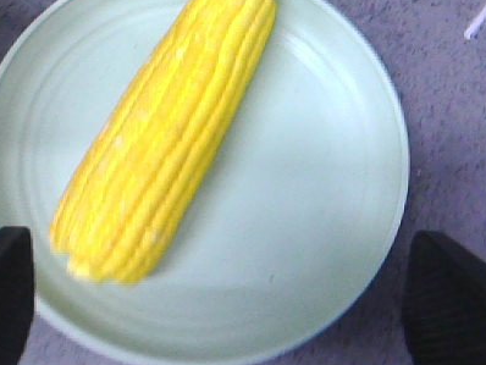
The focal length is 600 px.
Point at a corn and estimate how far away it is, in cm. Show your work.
Position in the image: (132, 187)
Edges: (130, 82), (225, 130)
Apparent span = √((225 - 130)² + (130 - 82)²) = 106 px
Real span ≈ 4.7 cm
Distance from the camera = focal length × real span / apparent span = 600 × 4.7 / 106 = 26.6 cm
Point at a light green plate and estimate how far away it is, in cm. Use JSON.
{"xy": [290, 226], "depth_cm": 28.9}
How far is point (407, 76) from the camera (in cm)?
32.7
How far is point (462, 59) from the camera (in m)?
0.33
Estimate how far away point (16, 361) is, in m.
0.11
